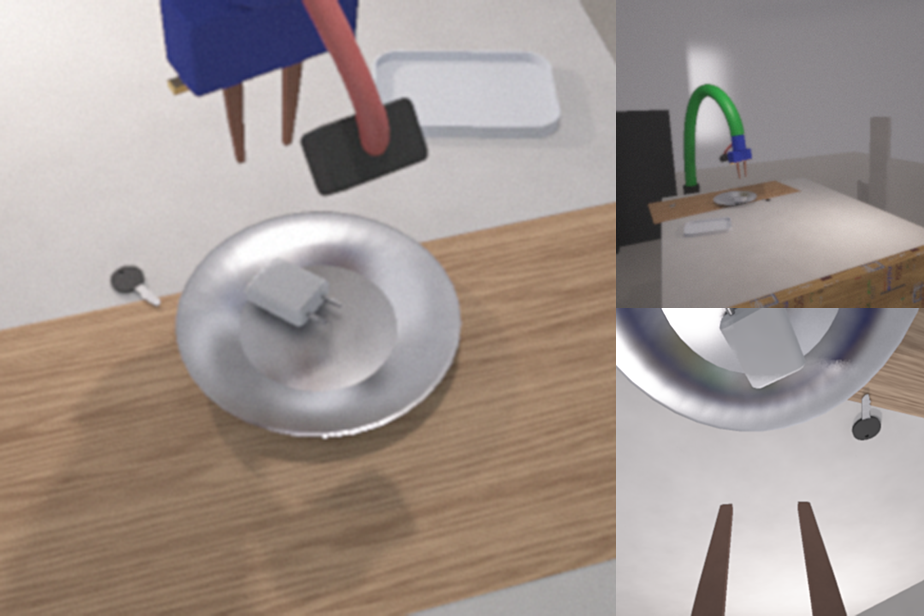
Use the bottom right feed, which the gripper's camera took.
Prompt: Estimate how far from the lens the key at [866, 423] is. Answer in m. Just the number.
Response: 0.237

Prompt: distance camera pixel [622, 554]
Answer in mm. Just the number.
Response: 378

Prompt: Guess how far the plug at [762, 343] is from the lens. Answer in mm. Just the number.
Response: 163

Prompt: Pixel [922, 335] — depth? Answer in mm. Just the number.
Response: 190

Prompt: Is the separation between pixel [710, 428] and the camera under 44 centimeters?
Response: yes

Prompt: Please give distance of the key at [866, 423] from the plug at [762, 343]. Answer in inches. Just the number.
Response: 4.8

